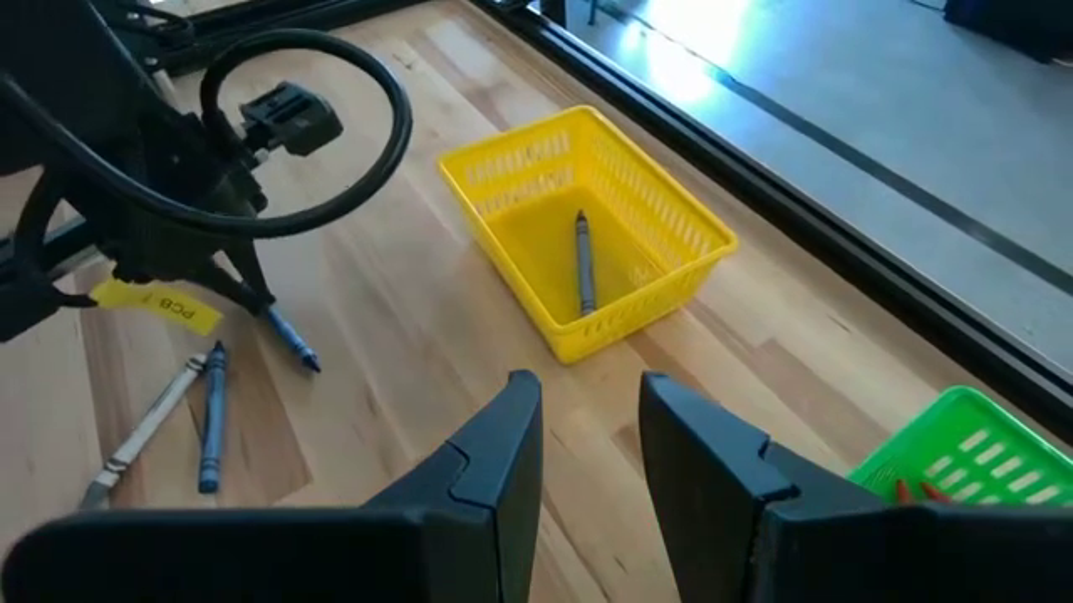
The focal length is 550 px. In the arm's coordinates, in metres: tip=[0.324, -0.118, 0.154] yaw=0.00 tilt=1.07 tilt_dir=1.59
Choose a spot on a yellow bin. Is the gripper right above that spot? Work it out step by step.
Yellow bin: at (560, 166)
Spot straight below the gripper: (588, 590)
Gap right in the image ≈ -0.007 m
Gap up in the image ≈ 0.257 m
Image right, in the arm's axes = (cos(yaw), sin(yaw)) = (cos(0.00), sin(0.00)) = (1.000, 0.000)
Image up, in the arm's axes = (-sin(yaw), cos(yaw)) = (0.000, 1.000)
Move = gap right × image right + gap up × image up = -0.007 × (1.000, 0.000) + 0.257 × (0.000, 1.000) = (-0.007, 0.257) m
Target = tip + move = (0.324, -0.118) + (-0.007, 0.257) = (0.317, 0.139) m
Length of the move = √((-0.007)² + 0.257²) = 0.257 m
Lined up (within 0.02 m)? 0.257 ≥ 0.02, so no
